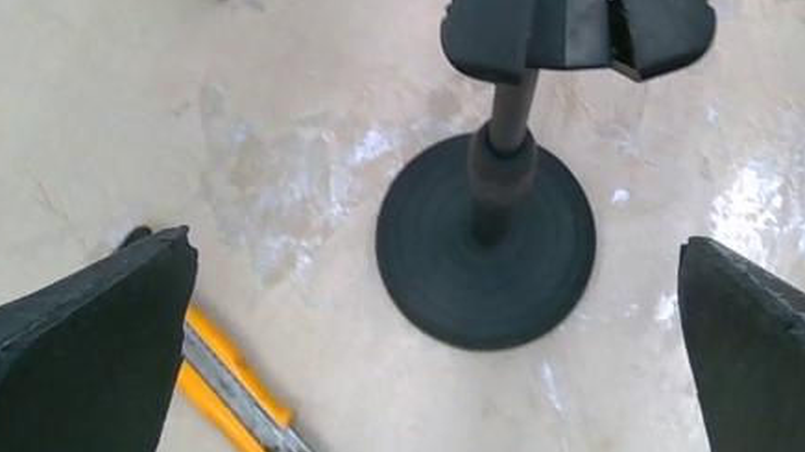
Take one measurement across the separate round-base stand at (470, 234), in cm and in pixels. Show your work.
True span: about 10.7 cm
Edge pixels: (387, 192), (582, 290)
Span in the image = sqrt((582 - 387)^2 + (290 - 192)^2) = 218 px
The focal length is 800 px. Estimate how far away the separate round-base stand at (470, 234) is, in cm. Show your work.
Distance from the camera = focal length * true span / span in the image = 800 * 10.7 / 218 = 39.3 cm
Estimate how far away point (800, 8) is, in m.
0.459
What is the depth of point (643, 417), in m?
0.375
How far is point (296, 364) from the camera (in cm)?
37.8
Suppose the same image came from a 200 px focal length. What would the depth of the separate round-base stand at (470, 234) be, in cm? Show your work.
Distance from the camera = focal length * true span / span in the image = 200 * 10.7 / 218 = 9.8 cm
